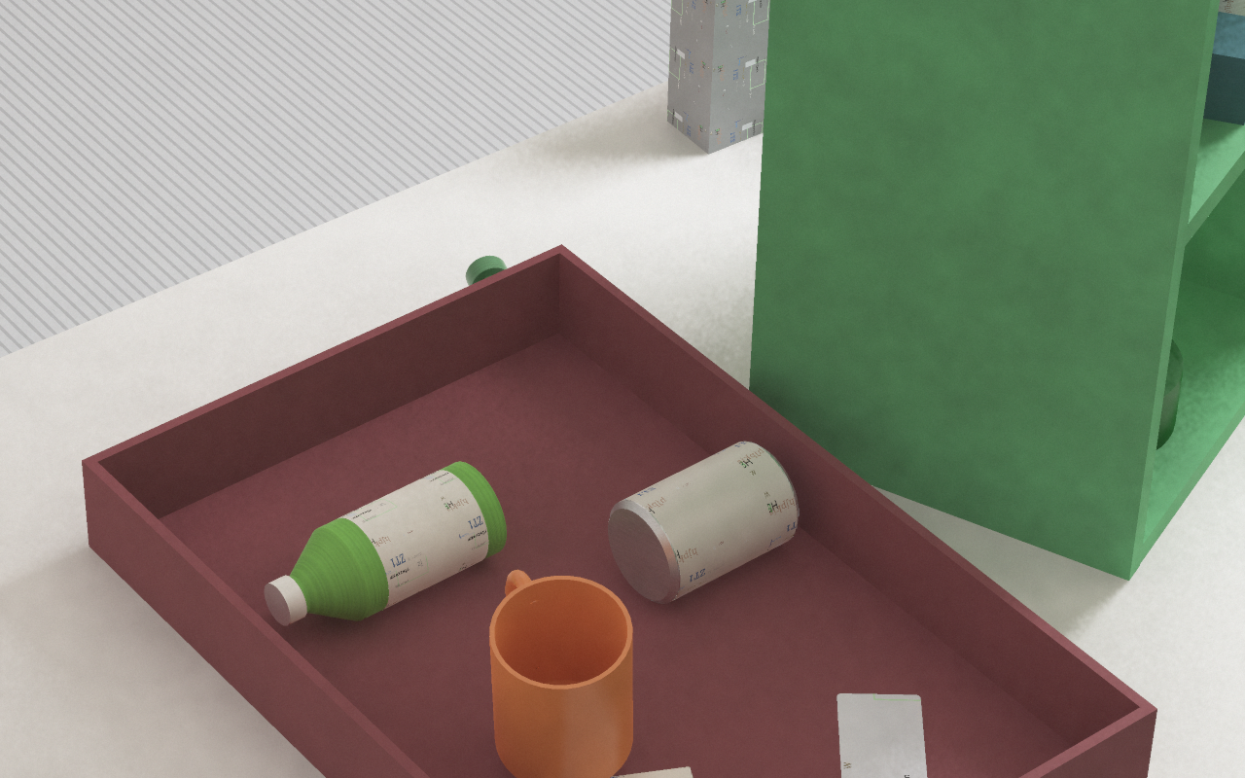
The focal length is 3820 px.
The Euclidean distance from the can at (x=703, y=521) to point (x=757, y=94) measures 2ft.
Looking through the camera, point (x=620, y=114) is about 10ft away.
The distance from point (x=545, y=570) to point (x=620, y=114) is 2ft.
